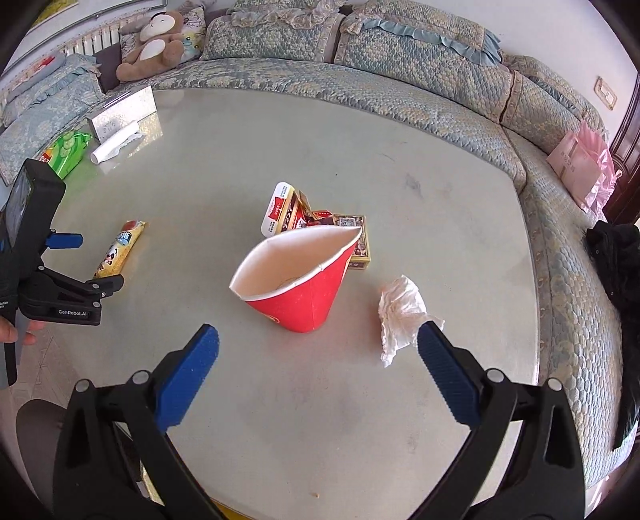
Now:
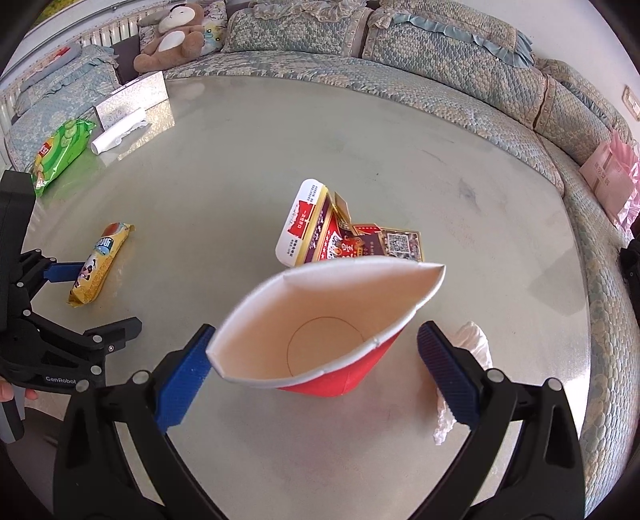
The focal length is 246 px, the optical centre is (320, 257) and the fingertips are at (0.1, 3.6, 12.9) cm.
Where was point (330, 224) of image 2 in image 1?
[297, 212]
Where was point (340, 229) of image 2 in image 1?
[304, 216]
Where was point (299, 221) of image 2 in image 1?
[275, 210]
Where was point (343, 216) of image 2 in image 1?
[305, 206]
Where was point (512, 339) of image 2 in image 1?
[448, 294]
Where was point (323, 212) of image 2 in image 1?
[291, 203]
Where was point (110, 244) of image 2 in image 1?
[129, 237]
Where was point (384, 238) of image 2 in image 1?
[337, 221]
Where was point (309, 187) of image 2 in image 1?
[281, 187]
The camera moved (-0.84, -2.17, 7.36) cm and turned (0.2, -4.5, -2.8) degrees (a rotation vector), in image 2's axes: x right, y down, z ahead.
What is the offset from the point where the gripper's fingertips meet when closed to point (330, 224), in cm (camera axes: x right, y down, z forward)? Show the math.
Match in image 1: (297, 212)
Lens distortion: small
Without the rotation = (297, 212) rotated by (-0.2, 4.5, 2.8) degrees = (319, 212)
Disparity in y = 212 - 224 = -12 px
Pixels from centre = 212 - 257 = -45 px
Depth = (focal length * move down - pixels from centre * move ahead) / disparity = (246 * (-2.17) - (-45) * 7.36) / (-12) = (-533.82 - (-331.2)) / (-12) = -202.62 / (-12) = 16.9 cm
Right of the camera = (x - centre x) * depth / focal length = (330 - 320) * 16.9 / 246 = 0.7 cm
Down from the camera = (y - centre y) * depth / focal length = (224 - 257) * 16.9 / 246 = -2.3 cm
From the fingertips = (right, down, depth) - fingertips = (0.7, -2.3, 16.9) - (0.1, 3.6, 12.9) = (0.6, -5.9, 4.0) cm
Would the fingertips close on that exact spot? no
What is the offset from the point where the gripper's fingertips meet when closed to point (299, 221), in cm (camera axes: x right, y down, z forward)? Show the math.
Match in image 1: (275, 210)
Lens distortion: too large to triangulate
Depth by eye: about 14.2 cm
Right of the camera = (x - centre x) * depth / focal length = (299 - 320) * 14.2 / 246 = -1.2 cm
Down from the camera = (y - centre y) * depth / focal length = (221 - 257) * 14.2 / 246 = -2.1 cm
From the fingertips = (right, down, depth) - fingertips = (-1.2, -2.1, 14.2) - (0.1, 3.6, 12.9) = (-1.3, -5.7, 1.3) cm
Would the fingertips close on that exact spot? no
